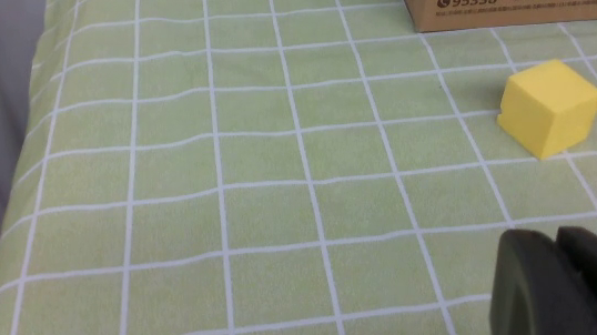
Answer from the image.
Input: Planning a pinch grasp on the yellow cube: how wide is it? Round it.
Output: 6 cm
Input: please estimate depth for the yellow cube
Round it.
Output: 36 cm
